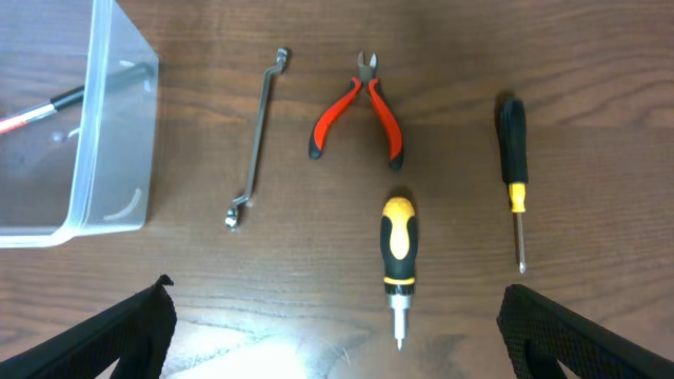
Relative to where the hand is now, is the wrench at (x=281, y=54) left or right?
Hmm, left.
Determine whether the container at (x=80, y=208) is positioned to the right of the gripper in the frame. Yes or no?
no
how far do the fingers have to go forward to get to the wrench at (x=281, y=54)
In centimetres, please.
About 25.9 centimetres along the axis.
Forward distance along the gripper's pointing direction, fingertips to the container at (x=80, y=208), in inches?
Around 3.9 inches to go.
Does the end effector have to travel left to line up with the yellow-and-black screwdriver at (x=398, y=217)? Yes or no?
no
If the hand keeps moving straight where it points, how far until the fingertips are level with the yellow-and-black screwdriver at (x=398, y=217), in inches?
6.3 inches from the fingertips.
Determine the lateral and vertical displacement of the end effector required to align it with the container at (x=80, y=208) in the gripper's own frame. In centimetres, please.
The gripper should go 14.6 centimetres left and 2.1 centimetres down.
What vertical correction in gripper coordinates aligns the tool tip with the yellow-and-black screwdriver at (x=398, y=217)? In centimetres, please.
Go 6.0 centimetres down.
